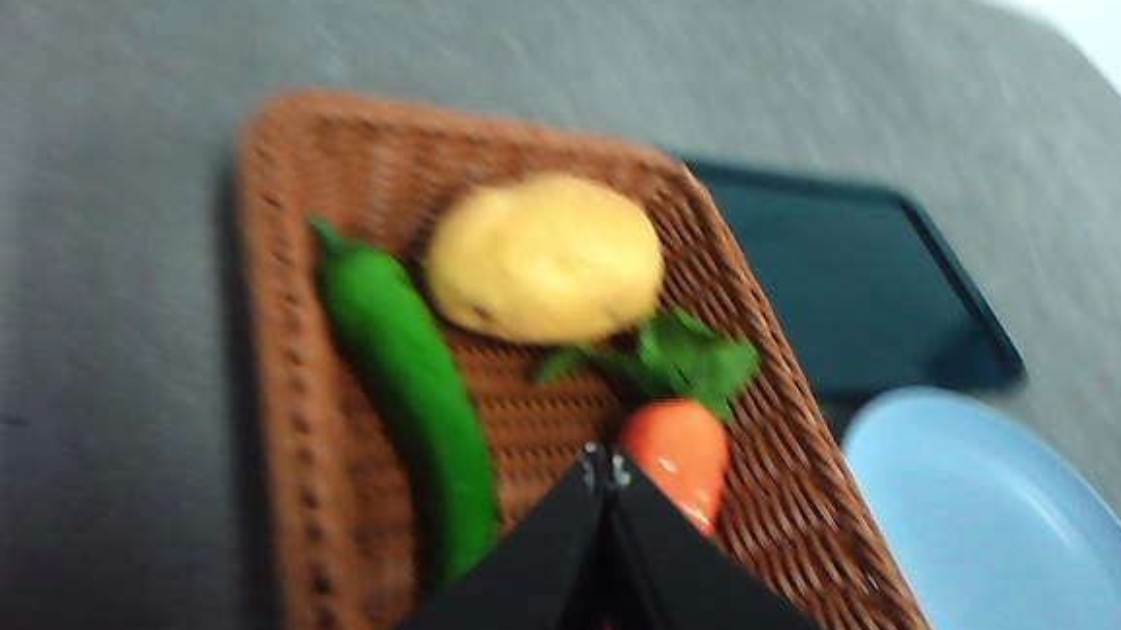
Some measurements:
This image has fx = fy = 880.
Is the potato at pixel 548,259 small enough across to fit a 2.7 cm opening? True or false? False
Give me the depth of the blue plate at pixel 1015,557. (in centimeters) About 43.2 cm
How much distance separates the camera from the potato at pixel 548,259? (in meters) About 0.308 m
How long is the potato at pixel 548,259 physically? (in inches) About 3.5 in
